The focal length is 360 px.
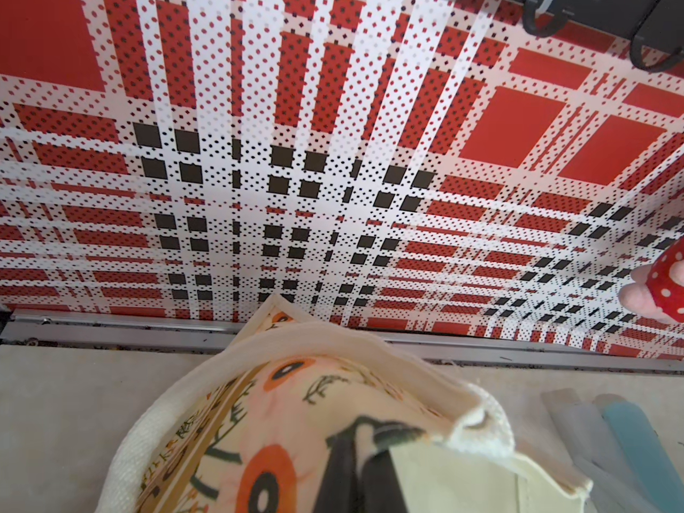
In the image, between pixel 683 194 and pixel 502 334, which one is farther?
pixel 502 334

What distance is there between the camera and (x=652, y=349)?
668mm

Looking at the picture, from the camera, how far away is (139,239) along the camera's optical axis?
0.406m

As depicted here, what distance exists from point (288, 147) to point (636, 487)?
0.616m

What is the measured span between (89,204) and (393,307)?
15.82 inches

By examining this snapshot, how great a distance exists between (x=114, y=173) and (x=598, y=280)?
0.637m

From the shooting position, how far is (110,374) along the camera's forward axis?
442 mm

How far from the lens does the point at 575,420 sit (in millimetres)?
521

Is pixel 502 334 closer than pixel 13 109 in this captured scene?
No

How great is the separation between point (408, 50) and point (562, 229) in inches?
12.01

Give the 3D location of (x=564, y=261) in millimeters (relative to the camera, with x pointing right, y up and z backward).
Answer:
(313, -7, -493)

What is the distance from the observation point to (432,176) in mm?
361

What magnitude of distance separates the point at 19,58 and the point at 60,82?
23 millimetres

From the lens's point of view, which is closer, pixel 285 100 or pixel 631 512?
pixel 285 100

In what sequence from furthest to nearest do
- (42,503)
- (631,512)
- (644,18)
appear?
(631,512) > (42,503) > (644,18)

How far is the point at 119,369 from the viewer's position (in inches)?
17.56

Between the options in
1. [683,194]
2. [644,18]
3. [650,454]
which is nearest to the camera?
[644,18]

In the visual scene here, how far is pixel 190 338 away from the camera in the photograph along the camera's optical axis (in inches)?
19.98

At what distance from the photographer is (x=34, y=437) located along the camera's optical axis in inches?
15.39

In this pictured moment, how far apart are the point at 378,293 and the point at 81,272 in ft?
1.227

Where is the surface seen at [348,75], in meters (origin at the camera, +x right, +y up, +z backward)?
(0.006, 0.131, -0.277)

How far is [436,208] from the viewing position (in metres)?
0.398

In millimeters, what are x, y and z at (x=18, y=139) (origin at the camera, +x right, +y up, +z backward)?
(-262, 89, -304)
